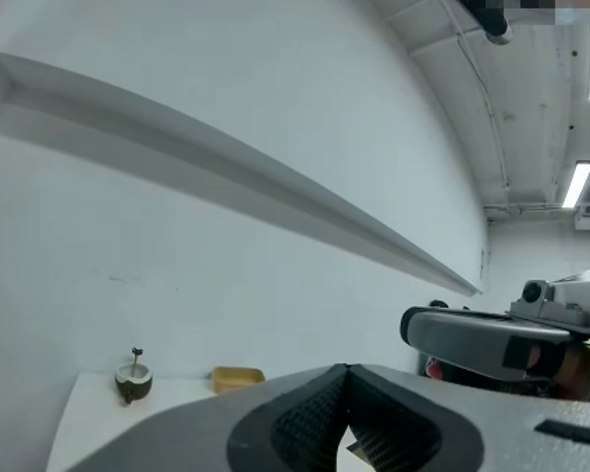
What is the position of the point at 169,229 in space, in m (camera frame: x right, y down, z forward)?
(-0.375, -0.027, 0.612)

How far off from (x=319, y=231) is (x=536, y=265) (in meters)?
4.427

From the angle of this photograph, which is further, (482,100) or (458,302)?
(458,302)

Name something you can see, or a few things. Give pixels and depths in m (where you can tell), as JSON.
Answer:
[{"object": "stalk", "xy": [137, 355]}, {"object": "yellow block", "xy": [238, 379], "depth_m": 0.635}]

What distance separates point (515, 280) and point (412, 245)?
3601mm

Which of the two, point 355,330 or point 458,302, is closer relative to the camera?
point 355,330

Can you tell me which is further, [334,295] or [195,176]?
[334,295]

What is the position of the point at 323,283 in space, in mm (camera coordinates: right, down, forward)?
(122, 208, 906)

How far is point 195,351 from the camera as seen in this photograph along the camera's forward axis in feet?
2.019

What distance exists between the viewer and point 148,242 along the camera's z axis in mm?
579

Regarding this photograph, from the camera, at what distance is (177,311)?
605 millimetres

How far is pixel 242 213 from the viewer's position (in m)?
0.736

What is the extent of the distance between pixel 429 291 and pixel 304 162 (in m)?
1.590

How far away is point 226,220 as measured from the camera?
2.315 feet

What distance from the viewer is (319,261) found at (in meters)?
0.903

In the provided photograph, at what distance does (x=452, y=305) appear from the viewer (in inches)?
76.72

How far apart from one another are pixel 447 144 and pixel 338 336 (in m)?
2.029

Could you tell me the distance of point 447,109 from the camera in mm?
1669
